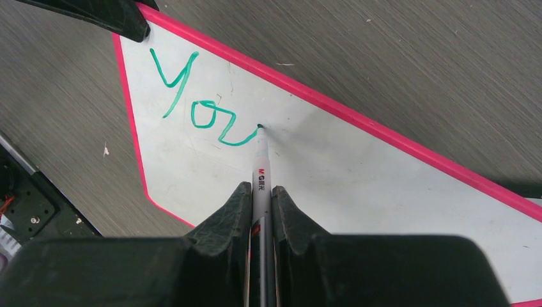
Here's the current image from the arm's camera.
How far does the camera sit from the marker at (261, 163)? I need it in mm. A rough figure will do. Answer in a sentence. -> I'd say 153 millimetres.
As seen in the photo, which lies farther from the camera: the whiteboard at (383, 192) or the spot at (372, 46)? Answer in a sentence. -> I'd go with the spot at (372, 46).
Which is nearest the camera out of the spot at (509, 267) and the spot at (214, 204)? Answer in a sentence. -> The spot at (509, 267) is nearer.
Tell me how much more distant the spot at (215, 181) is than the spot at (166, 16). I need it in mm. A rough figure will do. Answer in a sentence. -> The spot at (215, 181) sits 106 millimetres further back.
ok so the spot at (415, 32) and the spot at (40, 173), which one is further away from the camera in this shot
Answer in a sentence. -> It would be the spot at (40, 173).
From the marker at (261, 163), how far is the spot at (415, 32)? I need it in mm. A rough figure will do. Answer in a sentence. -> My estimate is 332 millimetres.
